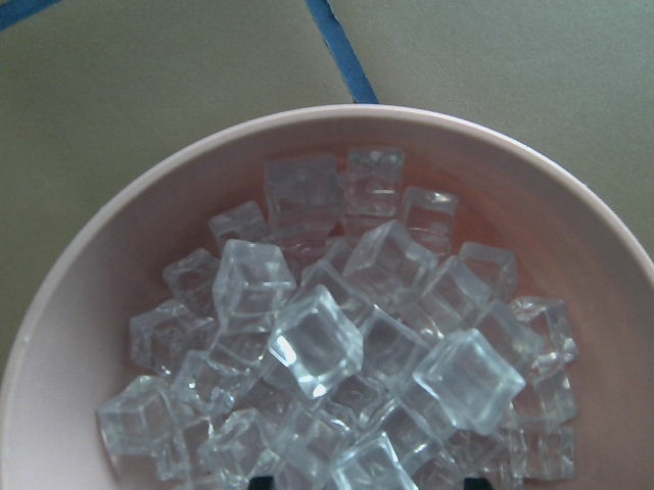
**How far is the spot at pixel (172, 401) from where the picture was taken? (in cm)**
17.3 cm

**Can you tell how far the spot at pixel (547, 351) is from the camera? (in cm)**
17.7 cm

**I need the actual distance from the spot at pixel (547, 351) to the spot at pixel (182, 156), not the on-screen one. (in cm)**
14.6 cm

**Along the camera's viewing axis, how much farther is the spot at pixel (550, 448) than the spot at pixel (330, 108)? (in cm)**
5.5 cm

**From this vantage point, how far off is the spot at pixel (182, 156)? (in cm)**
12.5 cm

